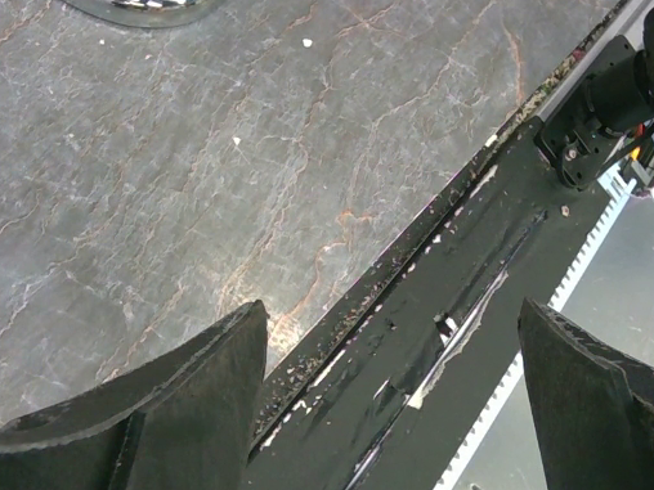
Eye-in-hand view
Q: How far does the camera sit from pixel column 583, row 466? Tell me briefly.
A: Roughly 0.095 metres from the viewpoint.
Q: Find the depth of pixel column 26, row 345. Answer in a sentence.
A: That's 0.312 metres.
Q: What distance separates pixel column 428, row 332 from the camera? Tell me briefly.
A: 0.402 metres, roughly.
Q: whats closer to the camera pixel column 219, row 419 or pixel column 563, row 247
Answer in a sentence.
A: Pixel column 219, row 419 is closest.
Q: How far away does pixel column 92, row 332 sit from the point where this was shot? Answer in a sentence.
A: I'd estimate 0.324 metres.
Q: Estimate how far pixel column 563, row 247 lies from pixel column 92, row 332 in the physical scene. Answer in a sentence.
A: The distance is about 0.368 metres.
